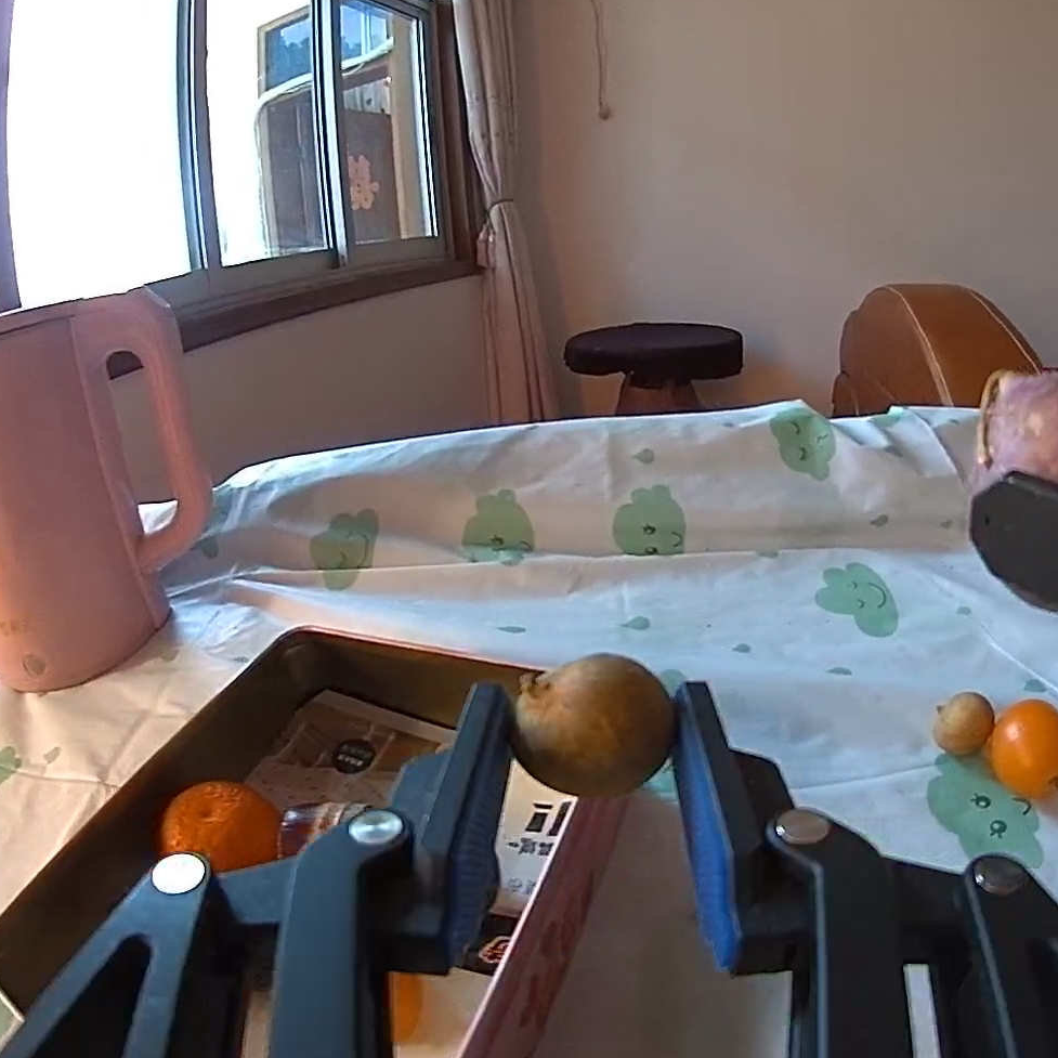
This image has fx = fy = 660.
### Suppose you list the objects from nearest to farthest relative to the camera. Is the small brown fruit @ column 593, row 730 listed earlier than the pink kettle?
Yes

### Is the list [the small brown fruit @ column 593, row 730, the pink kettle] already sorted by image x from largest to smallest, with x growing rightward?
Yes

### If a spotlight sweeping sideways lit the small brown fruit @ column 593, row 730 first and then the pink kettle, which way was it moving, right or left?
Left

